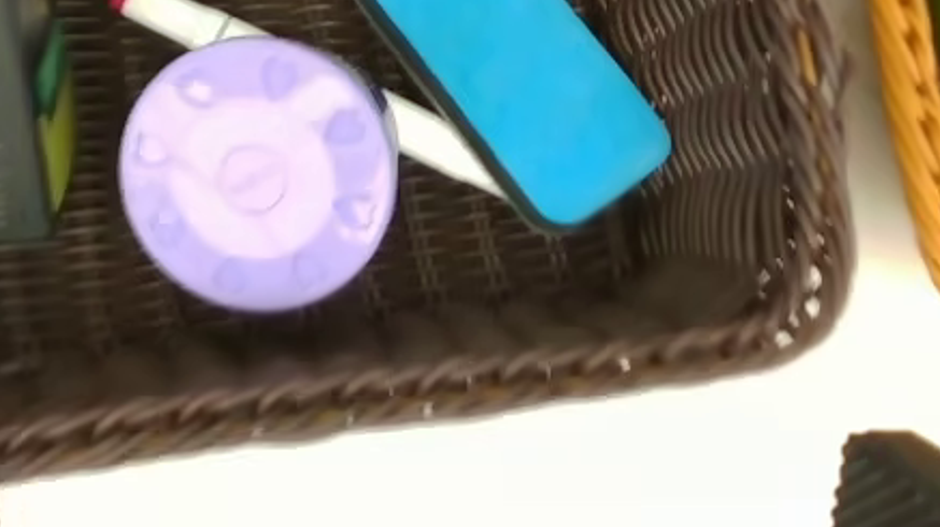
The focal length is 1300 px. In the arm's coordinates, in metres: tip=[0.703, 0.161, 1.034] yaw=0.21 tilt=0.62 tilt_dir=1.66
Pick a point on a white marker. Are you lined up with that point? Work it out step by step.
White marker: at (181, 20)
Where the gripper would land if lowered straight down: (304, 451)
Offset right in the picture ≈ -0.041 m
Offset up in the picture ≈ 0.135 m
Picture right, in the arm's axes = (cos(yaw), sin(yaw)) = (cos(0.21), sin(0.21)) = (0.978, 0.208)
Picture up, in the arm's axes = (-sin(yaw), cos(yaw)) = (-0.208, 0.978)
Move = offset right × picture right + offset up × picture up = -0.041 × (0.978, 0.208) + 0.135 × (-0.208, 0.978) = (-0.068, 0.124) m
New position = tip + move = (0.703, 0.161) + (-0.068, 0.124) = (0.635, 0.285) m
Distance to move = √((-0.068)² + 0.124²) = 0.141 m
Lined up (within 0.02 m)? 0.141 ≥ 0.02, so no
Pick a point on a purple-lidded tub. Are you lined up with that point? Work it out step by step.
Purple-lidded tub: at (259, 175)
Where the gripper would land if lowered straight down: (304, 451)
Offset right in the picture ≈ -0.015 m
Offset up in the picture ≈ 0.075 m
Picture right, in the arm's axes = (cos(yaw), sin(yaw)) = (cos(0.21), sin(0.21)) = (0.978, 0.208)
Picture up, in the arm's axes = (-sin(yaw), cos(yaw)) = (-0.208, 0.978)
Move = offset right × picture right + offset up × picture up = -0.015 × (0.978, 0.208) + 0.075 × (-0.208, 0.978) = (-0.030, 0.070) m
New position = tip + move = (0.703, 0.161) + (-0.030, 0.070) = (0.673, 0.231) m
Distance to move = √((-0.030)² + 0.070²) = 0.076 m
Lined up (within 0.02 m)? 0.076 ≥ 0.02, so no
